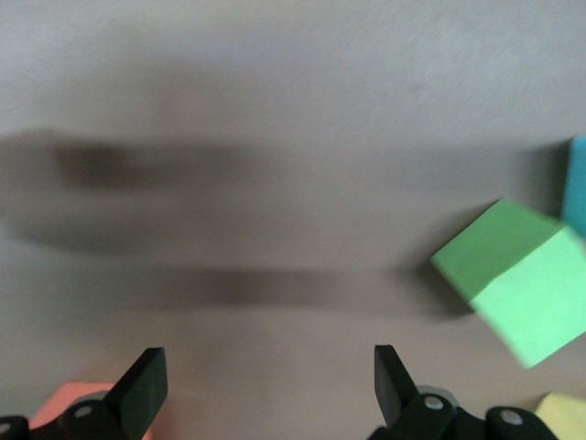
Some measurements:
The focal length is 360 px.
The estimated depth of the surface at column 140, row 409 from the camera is 0.12 metres.
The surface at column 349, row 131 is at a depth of 0.22 metres.
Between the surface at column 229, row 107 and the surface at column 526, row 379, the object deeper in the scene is the surface at column 526, row 379.
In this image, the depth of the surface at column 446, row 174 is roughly 0.23 metres.
